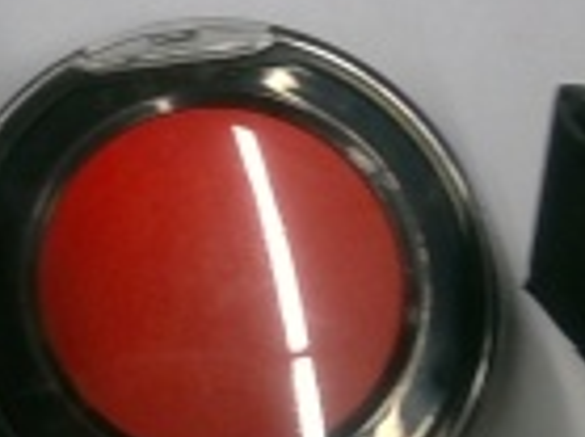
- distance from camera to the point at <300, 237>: 92 millimeters
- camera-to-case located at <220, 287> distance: 89 millimeters
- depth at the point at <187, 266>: 89 millimeters
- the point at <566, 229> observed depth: 91 millimeters
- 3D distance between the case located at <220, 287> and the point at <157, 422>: 14 millimeters
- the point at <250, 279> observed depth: 90 millimeters
